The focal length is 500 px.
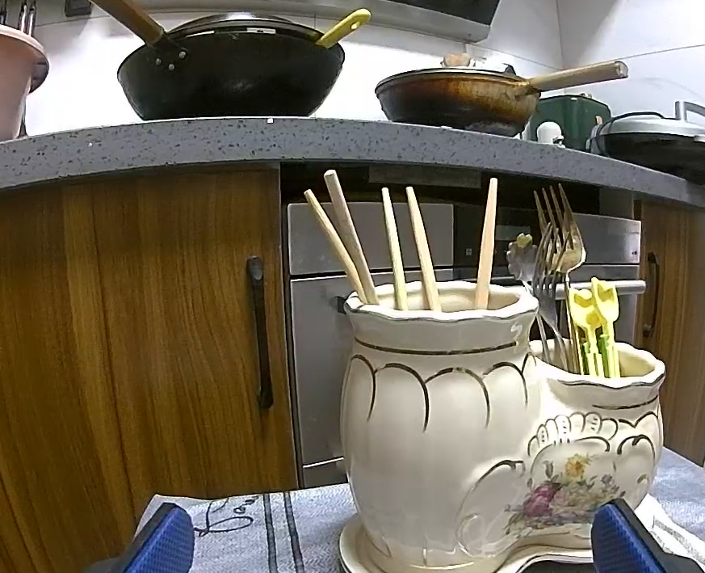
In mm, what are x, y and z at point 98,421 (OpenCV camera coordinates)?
(-253, 123, 433)

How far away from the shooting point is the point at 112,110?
2.949ft

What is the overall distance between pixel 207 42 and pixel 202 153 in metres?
0.255

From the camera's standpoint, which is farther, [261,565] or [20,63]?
[20,63]

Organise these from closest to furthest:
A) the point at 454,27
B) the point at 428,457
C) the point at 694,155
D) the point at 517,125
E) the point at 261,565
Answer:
the point at 428,457 → the point at 261,565 → the point at 694,155 → the point at 517,125 → the point at 454,27

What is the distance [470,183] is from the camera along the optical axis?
2.107ft

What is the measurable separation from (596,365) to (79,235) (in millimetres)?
434

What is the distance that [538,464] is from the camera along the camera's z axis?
0.195 meters

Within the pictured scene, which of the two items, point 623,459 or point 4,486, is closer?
point 623,459

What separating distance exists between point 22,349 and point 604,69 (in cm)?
84.6

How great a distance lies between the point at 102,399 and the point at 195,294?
0.138m

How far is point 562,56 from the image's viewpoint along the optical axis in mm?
1336

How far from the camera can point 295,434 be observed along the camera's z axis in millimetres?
522

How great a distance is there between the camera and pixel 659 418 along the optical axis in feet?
0.695

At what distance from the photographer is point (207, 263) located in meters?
0.468

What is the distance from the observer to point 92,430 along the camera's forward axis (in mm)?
431

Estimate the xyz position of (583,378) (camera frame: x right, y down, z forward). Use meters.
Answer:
(0.105, 0.039, 0.207)

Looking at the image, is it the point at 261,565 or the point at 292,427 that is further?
the point at 292,427

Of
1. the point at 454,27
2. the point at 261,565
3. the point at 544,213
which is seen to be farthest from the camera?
the point at 454,27

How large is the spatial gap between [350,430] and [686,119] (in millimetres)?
944

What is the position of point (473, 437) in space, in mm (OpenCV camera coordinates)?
(46, 57, 180)

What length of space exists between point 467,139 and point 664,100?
2.911 ft

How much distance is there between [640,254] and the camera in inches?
28.92
